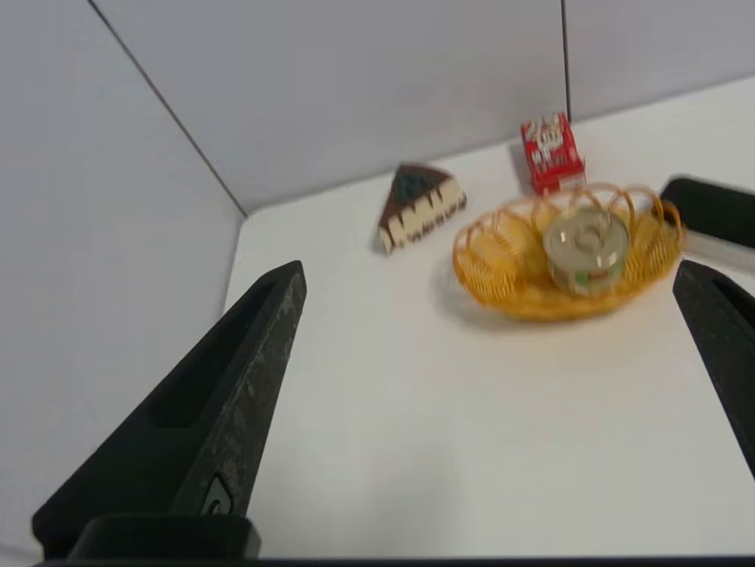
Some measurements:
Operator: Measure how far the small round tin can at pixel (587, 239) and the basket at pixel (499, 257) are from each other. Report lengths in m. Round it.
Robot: 0.08 metres
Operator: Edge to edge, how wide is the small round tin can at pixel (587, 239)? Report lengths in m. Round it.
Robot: 0.06 metres
